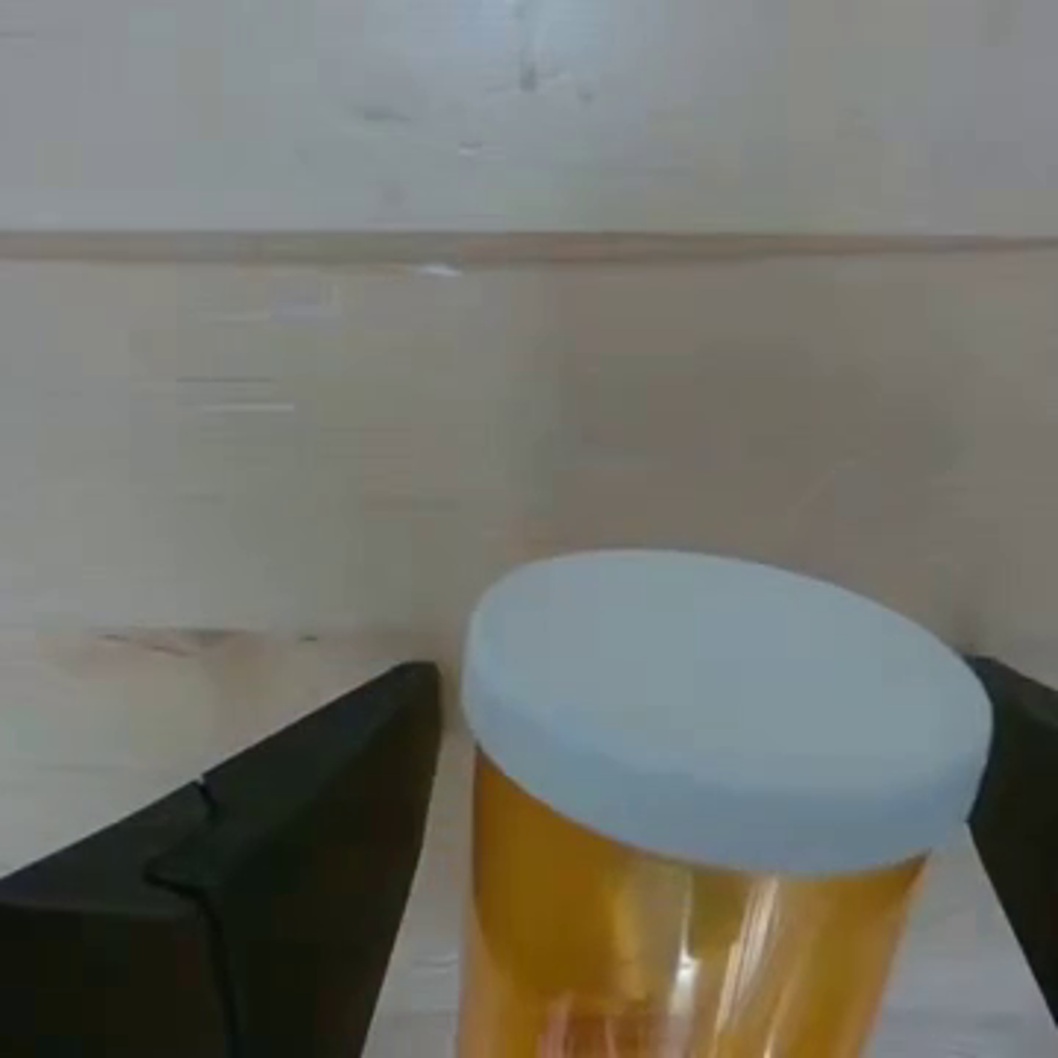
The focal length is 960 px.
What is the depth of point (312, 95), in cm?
8.8
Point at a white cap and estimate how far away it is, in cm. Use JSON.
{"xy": [712, 703], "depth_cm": 8.6}
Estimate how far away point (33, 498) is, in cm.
9.9
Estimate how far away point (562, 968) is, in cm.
8.8
